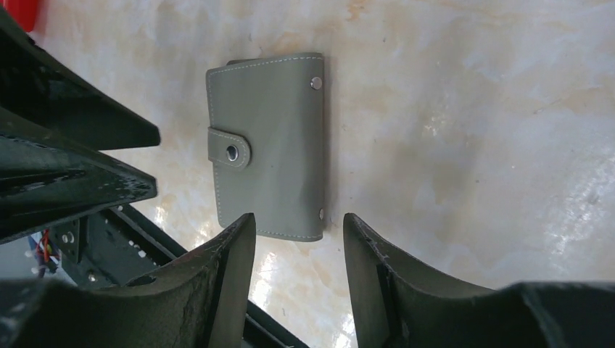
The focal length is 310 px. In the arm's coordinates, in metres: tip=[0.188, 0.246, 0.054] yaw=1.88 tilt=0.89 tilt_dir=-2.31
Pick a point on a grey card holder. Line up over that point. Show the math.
Grey card holder: at (265, 151)
Going straight down, the gripper lands at: (337, 203)
Gap right in the image: about -0.036 m
Gap up in the image: about 0.031 m
Image right, in the arm's axes = (cos(yaw), sin(yaw)) = (cos(1.88), sin(1.88)) = (-0.304, 0.953)
Image up, in the arm's axes = (-sin(yaw), cos(yaw)) = (-0.953, -0.304)
Move = gap right * image right + gap up * image up = -0.036 * (-0.304, 0.953) + 0.031 * (-0.953, -0.304) = (-0.019, -0.044) m
Target = tip + move = (0.188, 0.246) + (-0.019, -0.044) = (0.169, 0.202) m
Length of the move = sqrt((-0.019)^2 + (-0.044)^2) = 0.048 m
Lined up already (within 0.02 m)? 0.048 >= 0.02, so no
